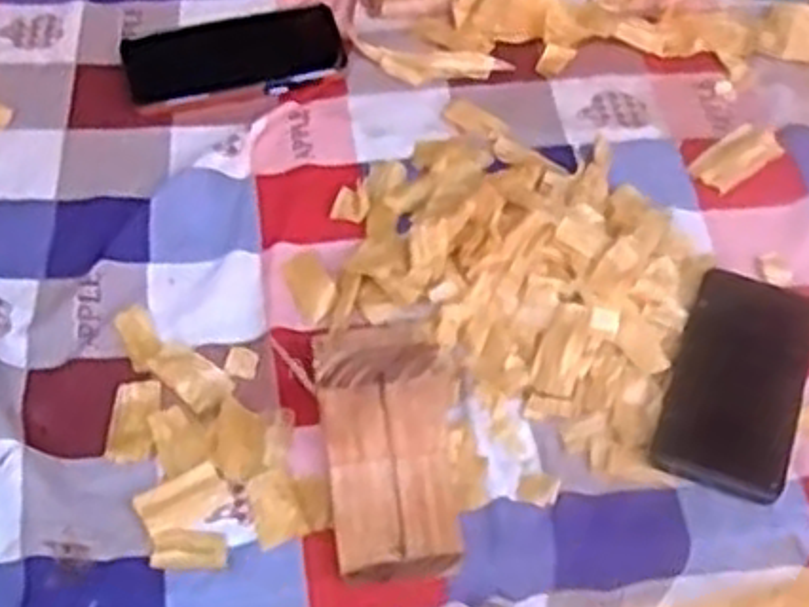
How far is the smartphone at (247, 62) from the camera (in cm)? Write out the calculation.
Edges: (123, 73), (344, 39)
Physical size across the view ≈ 17.2 cm
Size in the image = √((344 − 123)² + (73 − 39)²) = 224 px
Focal length ≈ 1160 px
Depth = focal length × physical size ÷ size in the image = 1160 × 17.2 ÷ 224 = 89.1 cm
